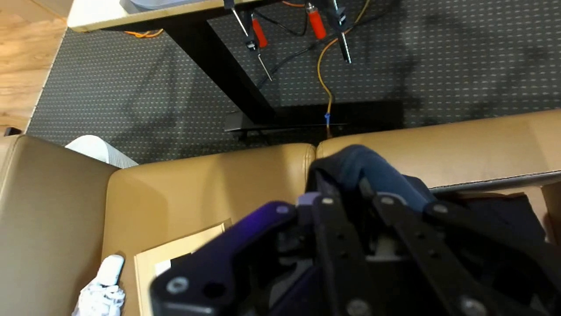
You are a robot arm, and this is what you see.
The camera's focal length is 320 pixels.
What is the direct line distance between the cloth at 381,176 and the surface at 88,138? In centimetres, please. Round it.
122cm.
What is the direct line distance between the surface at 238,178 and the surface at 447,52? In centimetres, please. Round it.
94cm.
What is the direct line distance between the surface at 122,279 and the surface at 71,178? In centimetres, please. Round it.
28cm.
